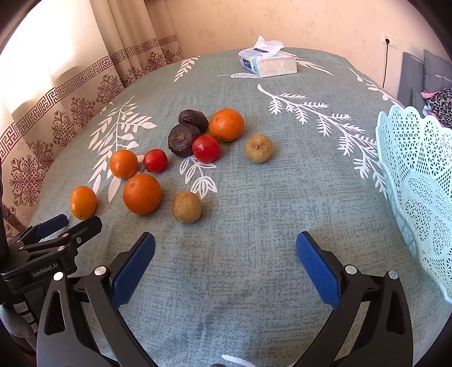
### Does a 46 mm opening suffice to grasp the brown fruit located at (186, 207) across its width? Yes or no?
Yes.

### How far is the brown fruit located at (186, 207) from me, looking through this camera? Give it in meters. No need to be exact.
Roughly 0.13 m.

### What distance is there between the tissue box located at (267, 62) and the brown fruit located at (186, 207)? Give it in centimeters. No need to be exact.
Roughly 32 cm.

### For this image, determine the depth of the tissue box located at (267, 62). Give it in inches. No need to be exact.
Roughly 11 in.

